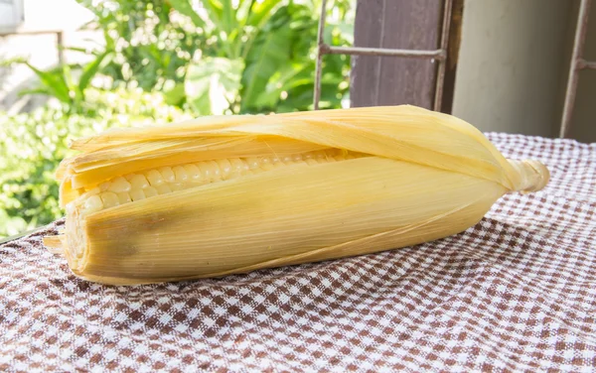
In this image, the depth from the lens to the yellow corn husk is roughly 445 mm.
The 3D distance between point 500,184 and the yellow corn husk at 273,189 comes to 117 mm.
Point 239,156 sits 451 mm from the camera.
